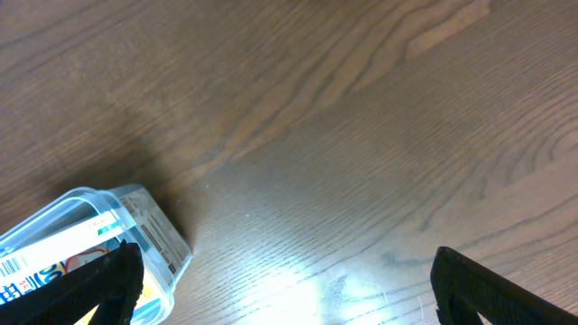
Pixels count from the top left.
> How far must the arm move sideways so the gripper is aligned with the container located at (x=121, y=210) in cm? A rough figure will do. Answer in JSON. Positive means left.
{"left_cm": 15}
> how much further does the gripper need to advance to be level with the container
I need it in cm. A rough figure will do. Answer in JSON.
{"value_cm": 15}
